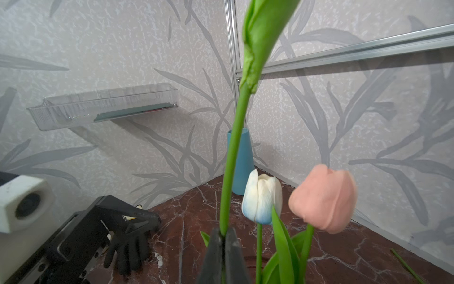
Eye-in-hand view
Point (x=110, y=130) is 278 mm above the table.
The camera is 377 mm above the table.
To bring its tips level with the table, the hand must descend 297 mm.
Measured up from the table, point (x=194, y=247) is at 0 mm.
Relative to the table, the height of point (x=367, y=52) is 377 mm.
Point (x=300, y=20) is 481 mm above the table.
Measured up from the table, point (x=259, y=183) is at 290 mm.
